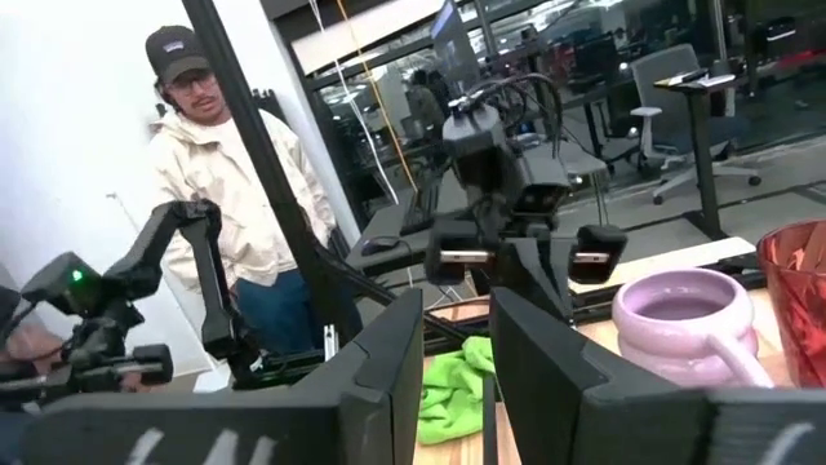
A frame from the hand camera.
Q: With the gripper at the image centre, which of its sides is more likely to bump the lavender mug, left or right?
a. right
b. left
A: a
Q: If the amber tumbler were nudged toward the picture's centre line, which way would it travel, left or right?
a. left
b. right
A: a
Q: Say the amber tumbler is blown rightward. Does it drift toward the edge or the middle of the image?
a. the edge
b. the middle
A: a
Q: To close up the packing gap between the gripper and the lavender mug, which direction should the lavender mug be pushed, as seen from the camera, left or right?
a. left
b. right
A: a
